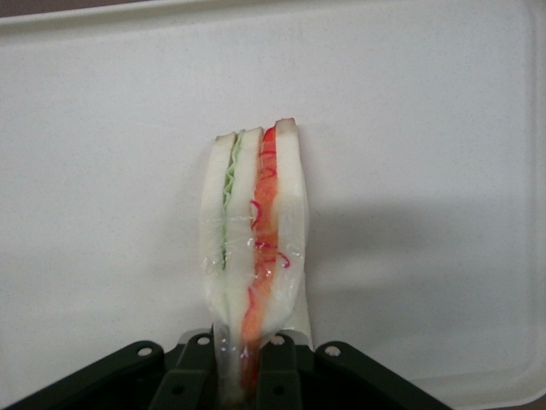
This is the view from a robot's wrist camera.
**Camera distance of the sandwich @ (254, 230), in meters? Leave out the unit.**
0.140

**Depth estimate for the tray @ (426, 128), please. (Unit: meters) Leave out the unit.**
0.197

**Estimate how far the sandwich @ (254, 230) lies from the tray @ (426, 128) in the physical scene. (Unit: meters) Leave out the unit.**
0.128

